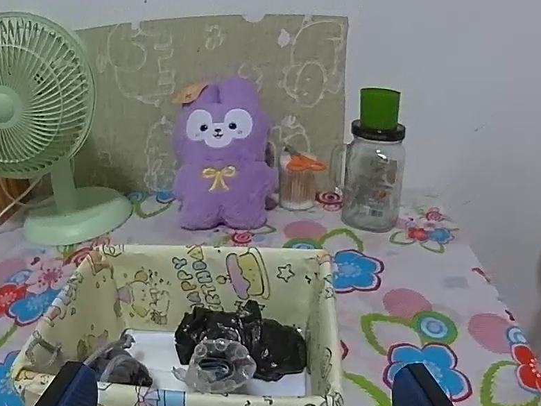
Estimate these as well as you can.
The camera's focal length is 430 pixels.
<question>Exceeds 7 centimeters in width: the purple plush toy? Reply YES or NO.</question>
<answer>YES</answer>
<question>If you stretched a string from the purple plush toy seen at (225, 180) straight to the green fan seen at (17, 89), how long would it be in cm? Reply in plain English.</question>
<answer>Close to 28.8 centimeters.</answer>
